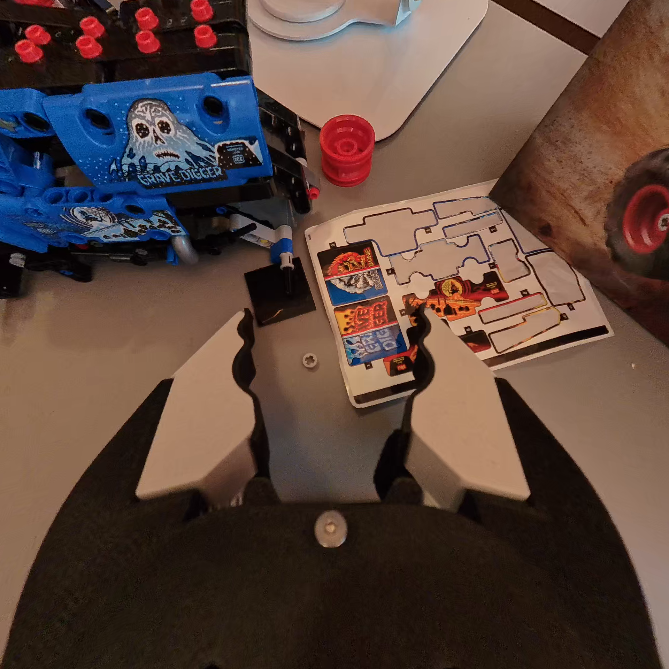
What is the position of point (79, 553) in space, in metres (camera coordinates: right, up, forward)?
(-0.045, -0.038, 0.049)

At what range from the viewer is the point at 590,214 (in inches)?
5.19

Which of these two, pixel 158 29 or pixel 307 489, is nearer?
pixel 158 29

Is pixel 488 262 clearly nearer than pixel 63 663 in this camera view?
No

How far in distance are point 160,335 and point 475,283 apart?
17.4 cm

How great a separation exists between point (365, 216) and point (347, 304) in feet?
0.181

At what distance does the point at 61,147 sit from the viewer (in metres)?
0.101

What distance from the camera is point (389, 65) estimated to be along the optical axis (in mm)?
188

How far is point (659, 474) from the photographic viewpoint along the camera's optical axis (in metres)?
0.132

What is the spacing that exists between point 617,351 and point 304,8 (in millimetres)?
285

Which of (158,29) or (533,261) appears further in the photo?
(533,261)

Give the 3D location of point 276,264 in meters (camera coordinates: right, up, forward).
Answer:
(-0.033, 0.040, 0.158)

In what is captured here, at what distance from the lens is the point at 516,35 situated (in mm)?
196

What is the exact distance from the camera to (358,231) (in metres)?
0.163

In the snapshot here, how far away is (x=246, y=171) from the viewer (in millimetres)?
99

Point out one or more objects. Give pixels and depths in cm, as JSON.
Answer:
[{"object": "black square plate", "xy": [280, 293], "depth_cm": 15.5}, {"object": "sticker sheet", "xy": [460, 286], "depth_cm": 15.5}, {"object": "box", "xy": [597, 181], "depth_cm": 12.1}]

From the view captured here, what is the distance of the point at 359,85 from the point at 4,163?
7.43 inches

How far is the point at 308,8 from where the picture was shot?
0.188 metres
